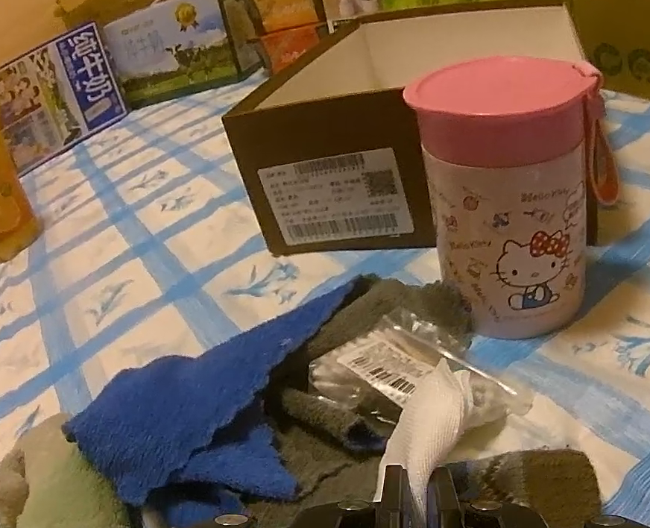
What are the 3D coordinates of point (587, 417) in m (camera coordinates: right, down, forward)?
(0.123, 0.071, 0.236)

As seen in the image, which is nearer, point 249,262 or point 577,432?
point 577,432

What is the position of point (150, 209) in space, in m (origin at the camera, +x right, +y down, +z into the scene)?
(-0.195, -0.065, 0.603)

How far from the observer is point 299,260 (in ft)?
1.382

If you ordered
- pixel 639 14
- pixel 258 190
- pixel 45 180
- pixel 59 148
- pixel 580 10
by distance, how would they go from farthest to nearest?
pixel 59 148 → pixel 45 180 → pixel 580 10 → pixel 639 14 → pixel 258 190

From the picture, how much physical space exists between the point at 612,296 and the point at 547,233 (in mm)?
80

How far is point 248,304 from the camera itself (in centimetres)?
39.0

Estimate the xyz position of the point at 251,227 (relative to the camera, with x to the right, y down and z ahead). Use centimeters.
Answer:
(-6.5, -3.2, 48.8)

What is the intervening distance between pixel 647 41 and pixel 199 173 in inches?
20.72

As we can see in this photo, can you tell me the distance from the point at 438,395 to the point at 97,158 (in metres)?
0.872

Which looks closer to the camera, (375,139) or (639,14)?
(375,139)

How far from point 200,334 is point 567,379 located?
0.239 meters

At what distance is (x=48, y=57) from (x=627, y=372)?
1105 mm

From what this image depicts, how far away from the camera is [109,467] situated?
9.20 inches

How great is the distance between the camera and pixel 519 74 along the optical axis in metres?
0.262

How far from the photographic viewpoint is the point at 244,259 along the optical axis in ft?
1.461

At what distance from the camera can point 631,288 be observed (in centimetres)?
29.9

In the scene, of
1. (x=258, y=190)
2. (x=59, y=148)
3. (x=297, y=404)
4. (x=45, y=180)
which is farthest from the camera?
(x=59, y=148)

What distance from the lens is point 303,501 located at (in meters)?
0.220

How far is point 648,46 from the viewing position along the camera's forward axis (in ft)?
1.629

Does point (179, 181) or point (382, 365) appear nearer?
point (382, 365)

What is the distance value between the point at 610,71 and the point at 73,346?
619 millimetres

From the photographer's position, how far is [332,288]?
1.214 feet
